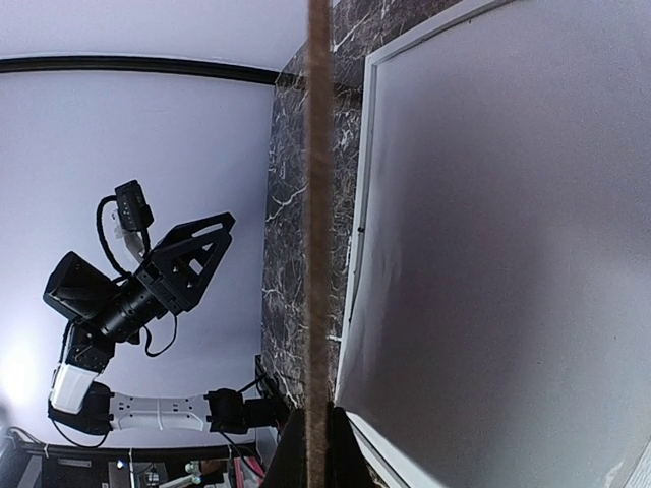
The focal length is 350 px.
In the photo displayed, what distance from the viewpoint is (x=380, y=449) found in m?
0.325

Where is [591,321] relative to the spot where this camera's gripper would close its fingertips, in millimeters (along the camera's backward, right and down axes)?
(-52, 150, -10)

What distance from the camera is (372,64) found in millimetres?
352

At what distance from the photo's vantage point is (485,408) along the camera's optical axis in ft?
0.687

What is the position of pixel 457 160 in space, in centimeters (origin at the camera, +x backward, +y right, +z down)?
(-25.1, 11.0, -6.6)

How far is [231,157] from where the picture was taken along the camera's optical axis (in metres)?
0.816

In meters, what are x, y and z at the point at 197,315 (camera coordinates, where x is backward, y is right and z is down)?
(-0.810, -0.291, 0.174)

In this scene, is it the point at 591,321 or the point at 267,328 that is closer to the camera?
the point at 591,321

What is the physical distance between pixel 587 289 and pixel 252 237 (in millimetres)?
761

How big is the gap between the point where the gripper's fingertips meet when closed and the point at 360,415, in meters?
0.319

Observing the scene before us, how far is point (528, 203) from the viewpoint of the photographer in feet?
0.623

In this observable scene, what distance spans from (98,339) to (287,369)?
1.192 feet

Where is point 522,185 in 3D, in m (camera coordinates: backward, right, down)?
(-0.194, 0.131, -0.038)

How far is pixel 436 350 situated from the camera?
0.265m

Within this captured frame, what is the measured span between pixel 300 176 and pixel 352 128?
0.190m

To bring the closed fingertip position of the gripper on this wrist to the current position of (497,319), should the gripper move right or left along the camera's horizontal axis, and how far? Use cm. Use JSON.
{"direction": "right", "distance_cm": 12.2}

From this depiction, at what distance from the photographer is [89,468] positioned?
0.763m

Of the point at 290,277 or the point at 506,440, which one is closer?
the point at 506,440

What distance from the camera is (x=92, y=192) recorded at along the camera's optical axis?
700 mm

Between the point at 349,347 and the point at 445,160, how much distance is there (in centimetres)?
24.8

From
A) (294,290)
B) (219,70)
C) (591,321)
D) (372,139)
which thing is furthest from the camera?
(219,70)

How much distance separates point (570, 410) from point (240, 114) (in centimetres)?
85.8

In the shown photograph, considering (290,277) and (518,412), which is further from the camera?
(290,277)

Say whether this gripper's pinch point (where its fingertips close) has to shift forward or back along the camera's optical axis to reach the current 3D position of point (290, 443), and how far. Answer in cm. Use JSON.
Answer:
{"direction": "back", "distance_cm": 2.1}

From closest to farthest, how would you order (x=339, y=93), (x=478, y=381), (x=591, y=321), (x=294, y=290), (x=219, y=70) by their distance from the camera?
(x=591, y=321) < (x=478, y=381) < (x=339, y=93) < (x=294, y=290) < (x=219, y=70)

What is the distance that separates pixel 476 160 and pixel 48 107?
0.914 meters

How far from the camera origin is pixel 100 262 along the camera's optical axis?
0.719 m
